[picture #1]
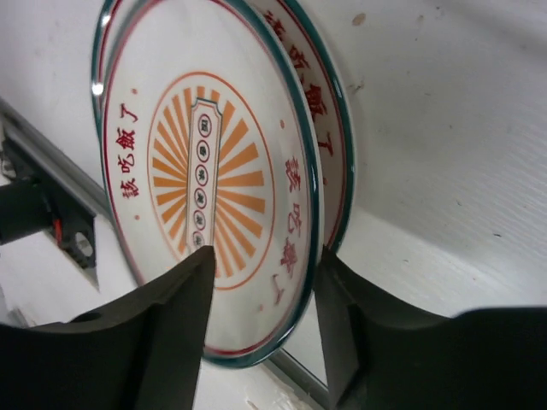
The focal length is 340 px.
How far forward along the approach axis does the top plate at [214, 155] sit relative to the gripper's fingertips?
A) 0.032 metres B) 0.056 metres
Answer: B
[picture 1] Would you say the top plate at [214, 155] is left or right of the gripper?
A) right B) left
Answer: B
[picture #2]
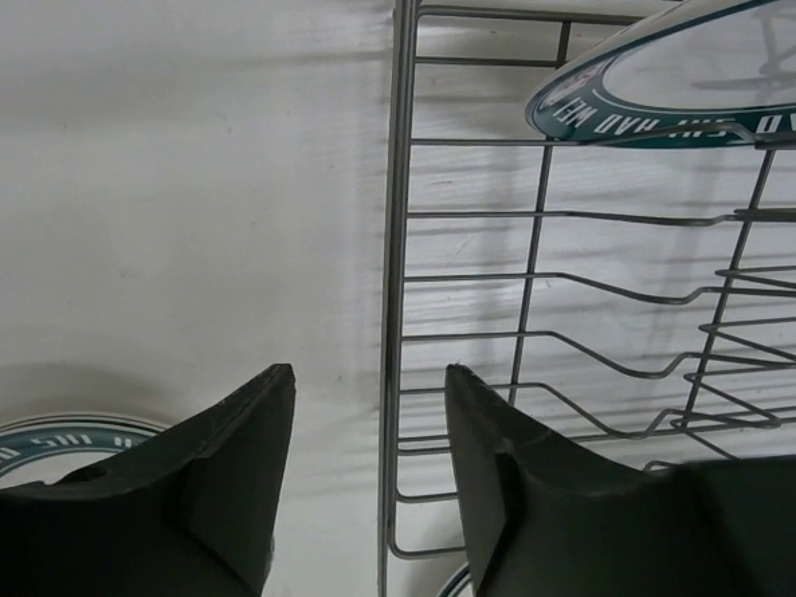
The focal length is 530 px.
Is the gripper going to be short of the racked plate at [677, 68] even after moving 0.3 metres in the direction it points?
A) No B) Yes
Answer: A
